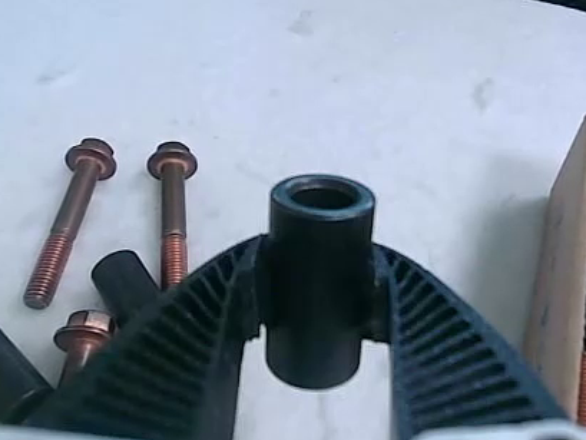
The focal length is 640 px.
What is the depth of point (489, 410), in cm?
8.6
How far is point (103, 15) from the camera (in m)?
0.36
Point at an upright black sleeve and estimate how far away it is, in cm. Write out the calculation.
Location: (321, 278)
Endpoints: (316, 175), (316, 389)
Apparent size = 389 - 175 = 214 px
Physical size ~ 4.2 cm
Depth = focal length * physical size / apparent size = 640 * 4.2 / 214 = 12.6 cm
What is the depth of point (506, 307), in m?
0.25
